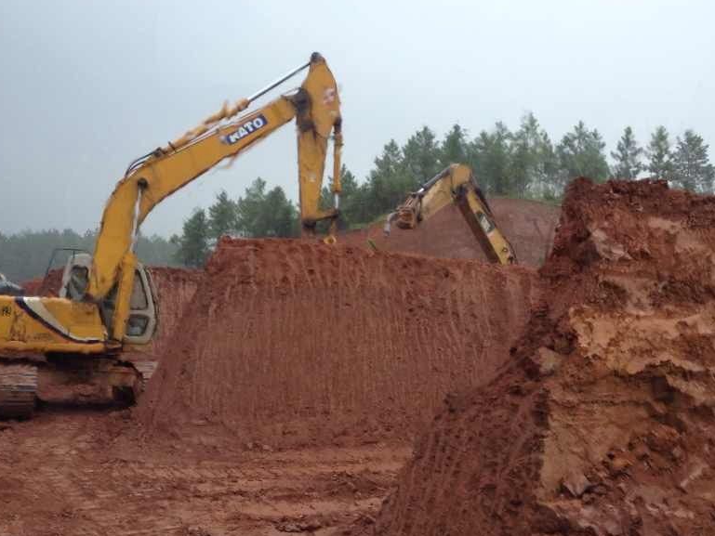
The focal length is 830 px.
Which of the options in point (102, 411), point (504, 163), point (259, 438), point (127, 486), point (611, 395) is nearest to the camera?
point (611, 395)

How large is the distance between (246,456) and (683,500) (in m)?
7.32

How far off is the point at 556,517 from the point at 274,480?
5.67 metres

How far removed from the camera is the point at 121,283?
12.8 meters

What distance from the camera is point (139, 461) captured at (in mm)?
9958

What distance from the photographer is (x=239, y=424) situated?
11165mm

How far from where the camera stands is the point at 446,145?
1832 inches

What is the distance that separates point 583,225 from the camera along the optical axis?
4659 millimetres

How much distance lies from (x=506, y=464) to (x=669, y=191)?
1.90 m

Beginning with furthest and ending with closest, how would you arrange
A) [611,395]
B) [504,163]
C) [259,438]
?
[504,163] > [259,438] > [611,395]

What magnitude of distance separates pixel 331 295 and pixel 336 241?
69.8 inches

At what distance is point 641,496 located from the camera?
3852 millimetres

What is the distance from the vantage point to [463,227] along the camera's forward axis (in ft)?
108

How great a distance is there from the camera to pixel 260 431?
1117 centimetres

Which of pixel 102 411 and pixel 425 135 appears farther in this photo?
pixel 425 135

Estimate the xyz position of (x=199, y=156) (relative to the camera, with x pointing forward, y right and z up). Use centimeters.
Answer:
(1290, -245, 173)

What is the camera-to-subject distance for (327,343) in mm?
12264

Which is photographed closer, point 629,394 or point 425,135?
point 629,394

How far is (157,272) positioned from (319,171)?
1728 cm

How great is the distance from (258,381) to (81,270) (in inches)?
142

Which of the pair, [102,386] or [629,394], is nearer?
[629,394]

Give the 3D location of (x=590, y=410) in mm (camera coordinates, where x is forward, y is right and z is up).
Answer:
(4059, 1154, -704)

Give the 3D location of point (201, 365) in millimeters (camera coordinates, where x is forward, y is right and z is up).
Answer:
(11477, -2142, -1339)
